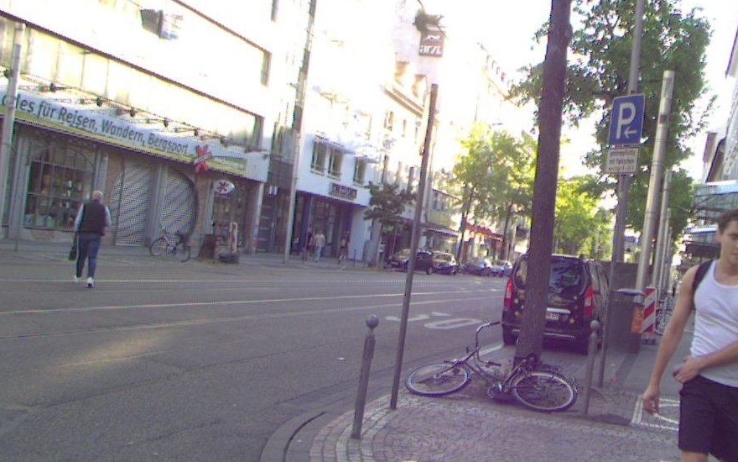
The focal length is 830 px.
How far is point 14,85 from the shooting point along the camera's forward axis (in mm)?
23491

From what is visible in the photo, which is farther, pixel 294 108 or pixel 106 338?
pixel 294 108

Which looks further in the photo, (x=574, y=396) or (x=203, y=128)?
(x=203, y=128)

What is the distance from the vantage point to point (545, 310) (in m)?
9.26

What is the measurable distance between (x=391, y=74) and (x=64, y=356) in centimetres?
5667

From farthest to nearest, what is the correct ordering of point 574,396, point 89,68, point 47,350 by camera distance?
point 89,68
point 47,350
point 574,396

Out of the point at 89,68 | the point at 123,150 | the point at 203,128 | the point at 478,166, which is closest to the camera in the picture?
the point at 89,68

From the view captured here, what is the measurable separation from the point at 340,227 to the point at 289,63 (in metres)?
14.9

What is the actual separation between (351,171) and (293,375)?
44175 mm

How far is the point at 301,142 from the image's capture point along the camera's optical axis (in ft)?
153

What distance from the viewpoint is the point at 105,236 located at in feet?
54.2

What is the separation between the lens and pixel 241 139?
3784 cm

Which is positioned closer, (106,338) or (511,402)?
(511,402)

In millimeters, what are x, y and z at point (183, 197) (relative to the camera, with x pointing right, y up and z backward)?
(-7992, 1377, -37450)

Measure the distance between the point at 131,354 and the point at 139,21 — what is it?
2572 centimetres

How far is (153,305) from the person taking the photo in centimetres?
1454

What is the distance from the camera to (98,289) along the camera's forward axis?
1600 cm

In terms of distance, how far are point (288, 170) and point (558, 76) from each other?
3711 cm

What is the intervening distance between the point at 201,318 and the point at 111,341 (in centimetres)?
339

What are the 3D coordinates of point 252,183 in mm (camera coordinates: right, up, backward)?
(-5669, 2256, -42380)

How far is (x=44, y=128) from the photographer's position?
2846 centimetres

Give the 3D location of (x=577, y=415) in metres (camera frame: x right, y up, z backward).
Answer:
(2.13, -1.81, -8.22)

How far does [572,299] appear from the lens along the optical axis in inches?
583
